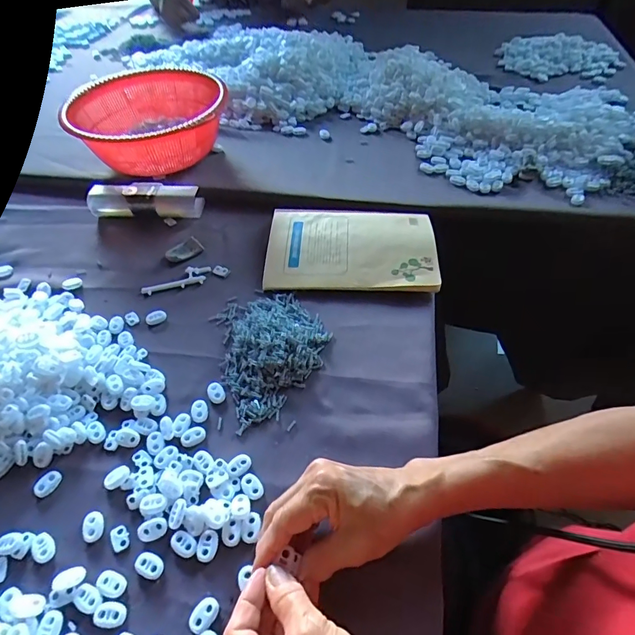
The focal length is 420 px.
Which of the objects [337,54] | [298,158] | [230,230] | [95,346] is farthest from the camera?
[337,54]

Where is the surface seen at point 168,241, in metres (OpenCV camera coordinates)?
(-0.206, -0.105, 0.585)

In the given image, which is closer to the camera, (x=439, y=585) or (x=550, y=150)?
(x=439, y=585)

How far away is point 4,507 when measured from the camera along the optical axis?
0.36 m

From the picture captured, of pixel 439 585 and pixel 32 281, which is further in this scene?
pixel 32 281

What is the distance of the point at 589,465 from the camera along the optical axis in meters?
0.30

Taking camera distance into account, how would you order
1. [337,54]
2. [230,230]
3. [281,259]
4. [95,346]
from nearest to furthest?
[95,346]
[281,259]
[230,230]
[337,54]

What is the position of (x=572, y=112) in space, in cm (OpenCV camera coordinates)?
(41.4, -33.3, 68.8)

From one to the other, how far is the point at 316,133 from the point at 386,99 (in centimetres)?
14.6

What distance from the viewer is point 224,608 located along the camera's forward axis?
0.31m

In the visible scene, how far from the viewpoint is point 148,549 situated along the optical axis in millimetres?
333

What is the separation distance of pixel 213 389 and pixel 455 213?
39.7 centimetres

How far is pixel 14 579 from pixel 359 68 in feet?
3.15

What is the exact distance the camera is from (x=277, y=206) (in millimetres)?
600

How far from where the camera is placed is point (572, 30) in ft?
3.38

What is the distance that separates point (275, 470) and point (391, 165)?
47.3cm

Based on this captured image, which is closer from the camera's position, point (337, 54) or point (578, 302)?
point (578, 302)

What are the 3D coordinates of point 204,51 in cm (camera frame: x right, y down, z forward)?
(-23.7, -55.8, 89.2)

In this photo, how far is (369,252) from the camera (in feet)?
1.72

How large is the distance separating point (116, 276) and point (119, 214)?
11.4 cm

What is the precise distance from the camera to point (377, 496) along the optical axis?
289 millimetres

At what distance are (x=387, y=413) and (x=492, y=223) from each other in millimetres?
329

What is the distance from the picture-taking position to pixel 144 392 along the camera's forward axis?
0.42 meters
